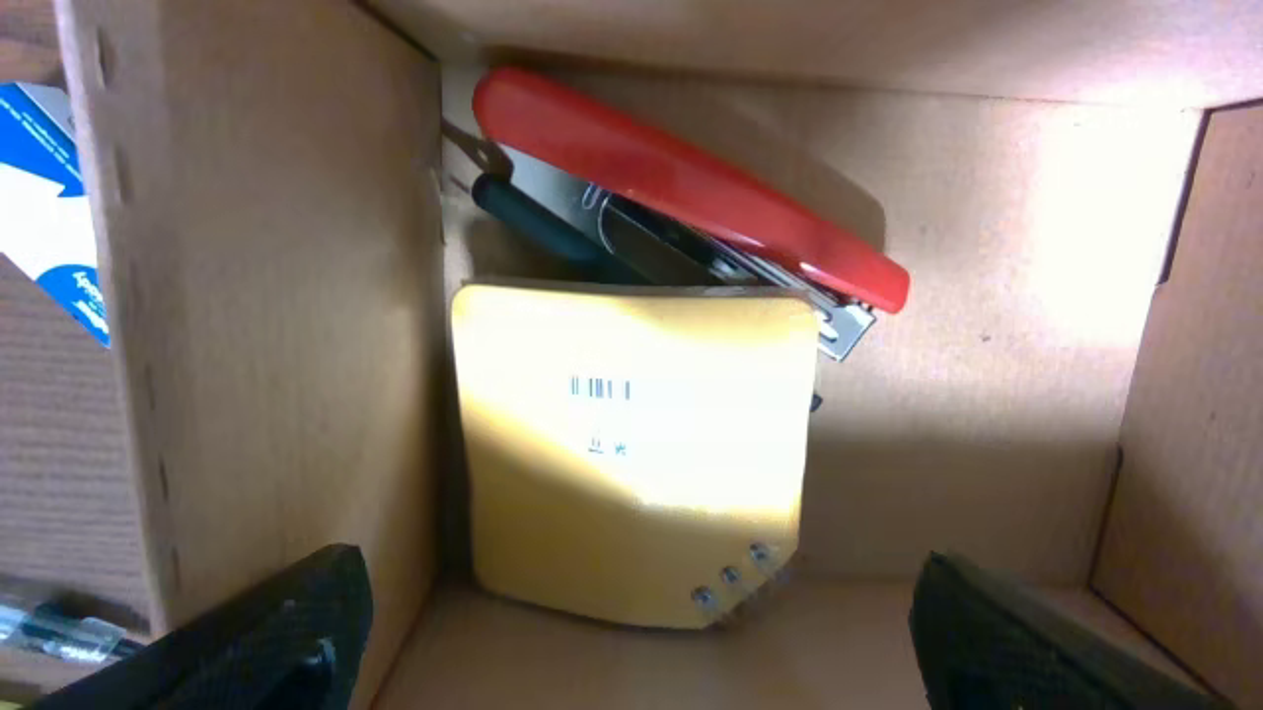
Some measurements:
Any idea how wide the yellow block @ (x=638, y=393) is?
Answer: 7.7 centimetres
